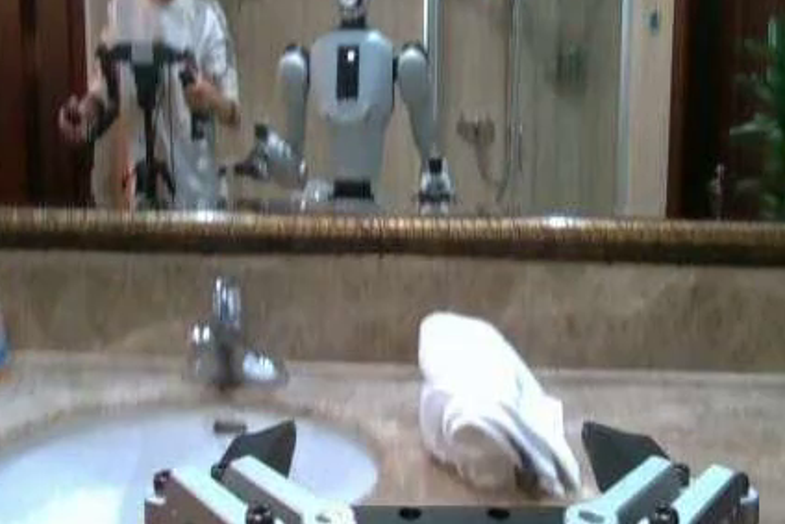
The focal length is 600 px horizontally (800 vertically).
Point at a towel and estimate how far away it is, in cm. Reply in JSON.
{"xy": [491, 404], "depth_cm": 58.3}
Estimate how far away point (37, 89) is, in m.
2.27
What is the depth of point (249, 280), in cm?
91.8
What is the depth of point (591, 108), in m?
3.04
